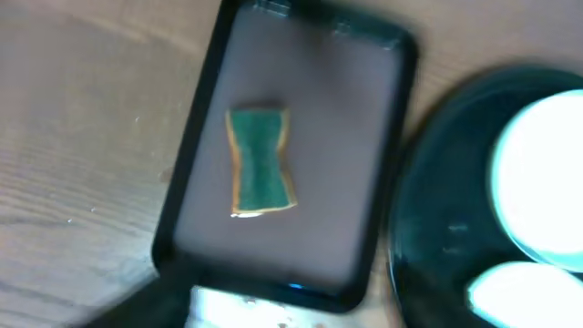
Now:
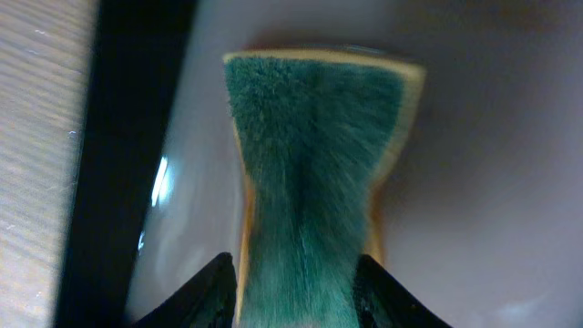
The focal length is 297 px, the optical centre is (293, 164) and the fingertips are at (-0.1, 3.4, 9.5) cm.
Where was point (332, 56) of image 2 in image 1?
[260, 111]
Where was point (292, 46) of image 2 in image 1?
[245, 108]
